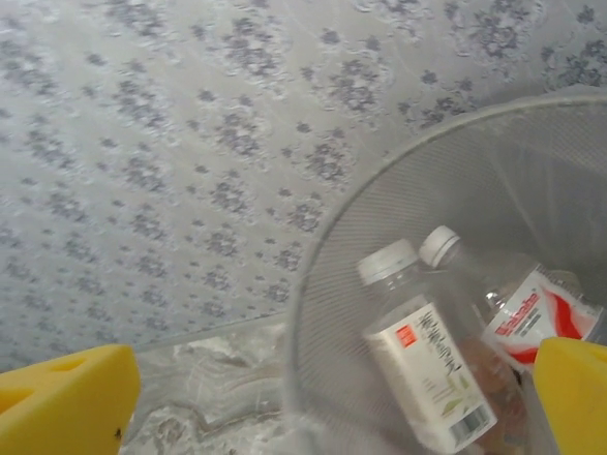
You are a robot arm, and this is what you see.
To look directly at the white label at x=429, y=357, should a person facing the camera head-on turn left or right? Left.
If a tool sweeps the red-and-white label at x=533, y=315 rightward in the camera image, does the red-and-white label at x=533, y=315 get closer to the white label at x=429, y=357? No.
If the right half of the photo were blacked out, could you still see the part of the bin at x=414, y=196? No.
